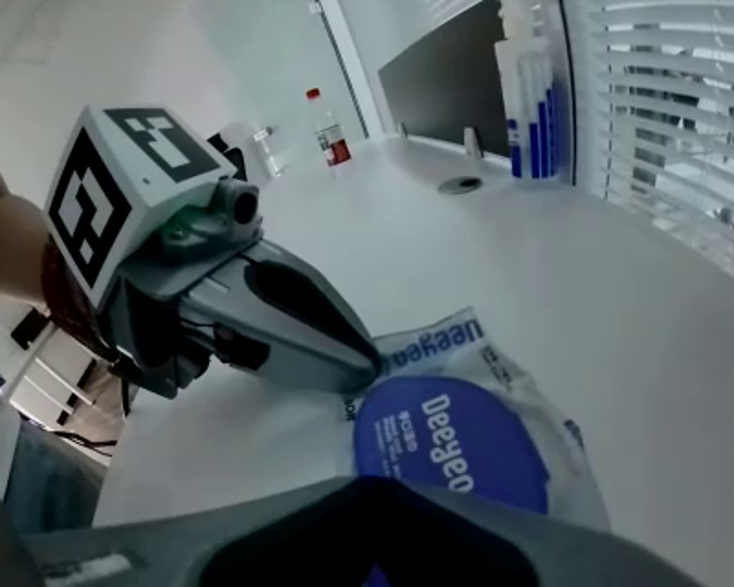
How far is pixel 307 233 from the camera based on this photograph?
436mm

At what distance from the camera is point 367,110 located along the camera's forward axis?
5.777 feet

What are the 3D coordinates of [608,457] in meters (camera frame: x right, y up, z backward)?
(0.111, -0.071, -0.086)

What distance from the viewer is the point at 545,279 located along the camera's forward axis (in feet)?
0.62

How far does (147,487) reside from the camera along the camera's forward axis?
0.507 ft

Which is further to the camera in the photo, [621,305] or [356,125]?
[356,125]

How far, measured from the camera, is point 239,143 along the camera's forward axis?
2092 mm

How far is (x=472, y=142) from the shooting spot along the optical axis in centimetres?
46.1

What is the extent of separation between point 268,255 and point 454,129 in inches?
21.20

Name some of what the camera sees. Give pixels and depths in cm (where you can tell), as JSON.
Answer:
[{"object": "lid", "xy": [461, 441]}, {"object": "small red-capped bottle", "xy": [329, 147], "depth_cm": 63.7}]

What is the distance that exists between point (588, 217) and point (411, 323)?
217 mm

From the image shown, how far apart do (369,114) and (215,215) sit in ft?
6.63

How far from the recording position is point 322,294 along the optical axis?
0.544 ft

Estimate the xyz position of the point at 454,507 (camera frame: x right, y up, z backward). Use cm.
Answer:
(2.5, -6.1, -6.4)

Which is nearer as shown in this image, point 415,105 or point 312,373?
point 312,373

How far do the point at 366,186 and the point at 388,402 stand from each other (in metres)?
0.49

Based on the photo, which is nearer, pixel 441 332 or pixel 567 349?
pixel 567 349

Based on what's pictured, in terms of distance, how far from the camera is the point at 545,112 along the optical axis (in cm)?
25.1
